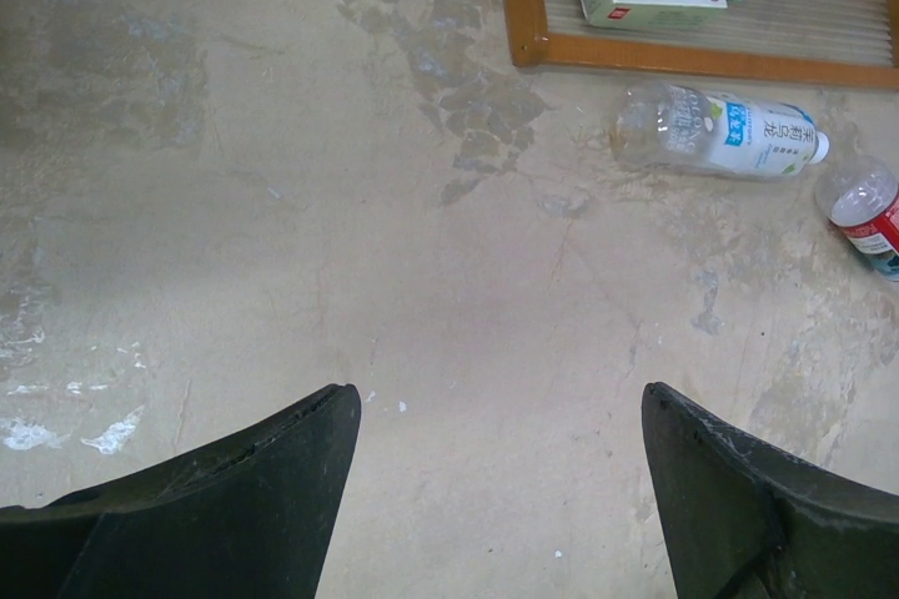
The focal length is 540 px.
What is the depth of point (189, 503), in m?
0.072
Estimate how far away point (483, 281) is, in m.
0.384
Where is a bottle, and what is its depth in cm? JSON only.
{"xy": [684, 130], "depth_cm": 38.9}
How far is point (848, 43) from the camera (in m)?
0.561
